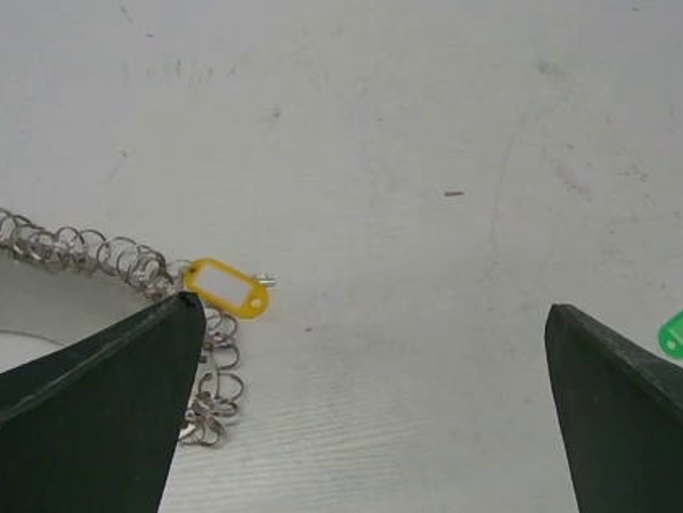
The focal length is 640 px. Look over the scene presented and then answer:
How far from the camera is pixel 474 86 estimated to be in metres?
0.427

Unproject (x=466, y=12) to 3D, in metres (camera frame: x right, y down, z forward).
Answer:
(0.092, -0.179, 0.456)

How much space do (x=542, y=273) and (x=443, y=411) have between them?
10.3 centimetres

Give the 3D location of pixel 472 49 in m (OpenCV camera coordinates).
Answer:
(0.093, -0.146, 0.441)

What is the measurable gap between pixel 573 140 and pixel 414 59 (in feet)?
0.399

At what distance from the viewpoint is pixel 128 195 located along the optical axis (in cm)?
38.4

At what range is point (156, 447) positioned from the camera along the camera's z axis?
0.129 m

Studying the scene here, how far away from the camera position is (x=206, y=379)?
33.9 cm

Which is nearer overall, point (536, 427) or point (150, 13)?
point (536, 427)

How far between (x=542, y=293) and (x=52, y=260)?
27.7 centimetres

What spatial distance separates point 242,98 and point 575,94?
8.89 inches

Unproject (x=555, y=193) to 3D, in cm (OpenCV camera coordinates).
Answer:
(13.6, -4.0, 39.4)

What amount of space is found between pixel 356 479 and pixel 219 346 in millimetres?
99

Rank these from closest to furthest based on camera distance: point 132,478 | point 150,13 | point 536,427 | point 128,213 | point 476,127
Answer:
point 132,478
point 536,427
point 128,213
point 476,127
point 150,13

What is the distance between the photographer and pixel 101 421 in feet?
0.345

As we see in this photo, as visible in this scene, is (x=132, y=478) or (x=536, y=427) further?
(x=536, y=427)

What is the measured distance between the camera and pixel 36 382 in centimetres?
9.6

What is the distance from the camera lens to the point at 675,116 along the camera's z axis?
0.424 meters

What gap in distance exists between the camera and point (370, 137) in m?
0.407

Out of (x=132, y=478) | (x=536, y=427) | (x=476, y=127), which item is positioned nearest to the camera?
(x=132, y=478)

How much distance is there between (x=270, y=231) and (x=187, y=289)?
5.7 cm

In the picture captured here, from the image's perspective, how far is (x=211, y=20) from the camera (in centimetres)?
44.2

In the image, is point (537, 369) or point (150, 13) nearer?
point (537, 369)
